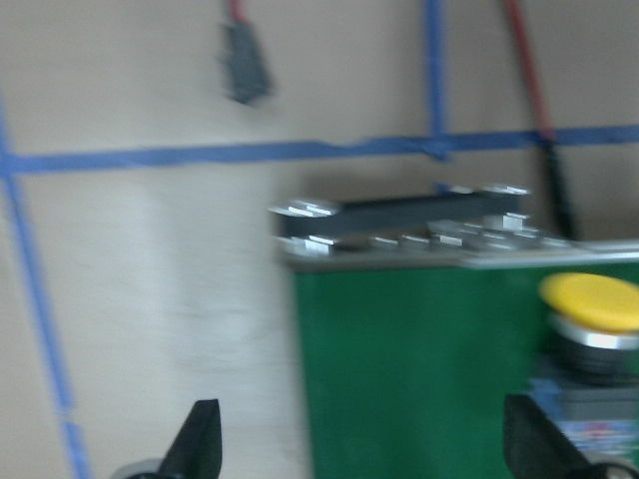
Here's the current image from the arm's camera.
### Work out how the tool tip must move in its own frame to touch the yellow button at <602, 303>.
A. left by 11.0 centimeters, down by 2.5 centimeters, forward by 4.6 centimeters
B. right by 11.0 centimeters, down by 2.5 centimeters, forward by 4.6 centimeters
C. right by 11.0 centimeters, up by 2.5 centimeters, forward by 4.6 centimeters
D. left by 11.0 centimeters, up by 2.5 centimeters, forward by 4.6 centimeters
C. right by 11.0 centimeters, up by 2.5 centimeters, forward by 4.6 centimeters

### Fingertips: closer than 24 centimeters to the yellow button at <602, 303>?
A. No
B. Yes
B. Yes

